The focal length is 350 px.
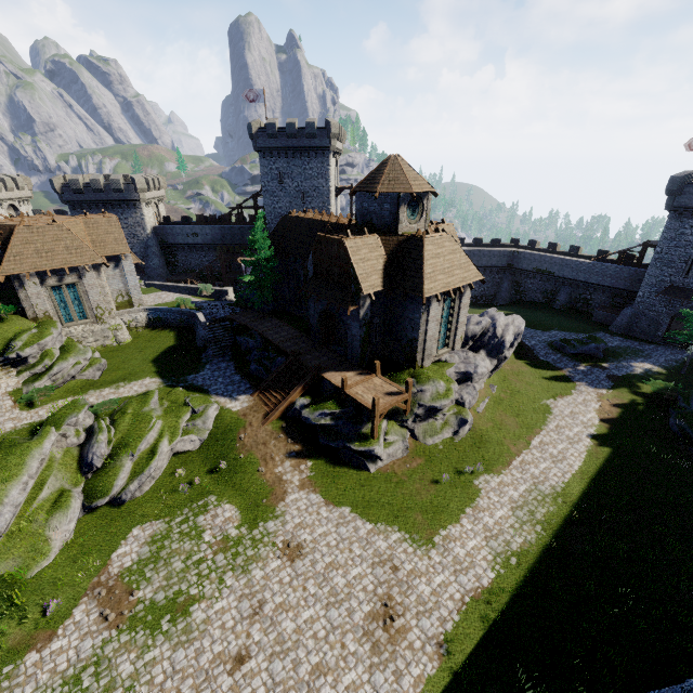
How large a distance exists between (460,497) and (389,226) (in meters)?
18.2

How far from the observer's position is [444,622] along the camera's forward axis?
48.4ft

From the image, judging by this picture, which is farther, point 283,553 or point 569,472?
point 569,472

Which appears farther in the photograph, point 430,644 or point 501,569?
point 501,569

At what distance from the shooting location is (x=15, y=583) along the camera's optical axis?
51.2ft

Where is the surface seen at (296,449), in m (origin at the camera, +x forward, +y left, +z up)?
(22.83, 3.32, -6.81)

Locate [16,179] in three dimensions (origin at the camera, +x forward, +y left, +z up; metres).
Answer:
(51.66, 49.15, 24.94)

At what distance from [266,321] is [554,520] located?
88.4ft

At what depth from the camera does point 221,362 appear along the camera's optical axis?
100 feet

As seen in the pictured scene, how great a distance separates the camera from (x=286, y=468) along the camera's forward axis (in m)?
21.9

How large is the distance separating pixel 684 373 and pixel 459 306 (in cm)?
2496

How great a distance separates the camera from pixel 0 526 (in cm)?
1593

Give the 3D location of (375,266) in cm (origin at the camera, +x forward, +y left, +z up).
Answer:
(2373, -197, 545)

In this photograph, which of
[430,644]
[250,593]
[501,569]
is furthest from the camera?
[501,569]

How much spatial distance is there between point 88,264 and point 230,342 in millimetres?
13408

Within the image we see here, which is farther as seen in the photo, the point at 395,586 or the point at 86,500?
the point at 86,500

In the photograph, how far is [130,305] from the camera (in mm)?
36062

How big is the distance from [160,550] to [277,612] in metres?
6.95

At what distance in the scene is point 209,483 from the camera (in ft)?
69.4

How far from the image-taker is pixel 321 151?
150ft

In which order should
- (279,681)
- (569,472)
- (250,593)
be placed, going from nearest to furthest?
(279,681), (250,593), (569,472)

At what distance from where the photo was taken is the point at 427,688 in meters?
12.9

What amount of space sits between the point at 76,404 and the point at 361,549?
63.8ft
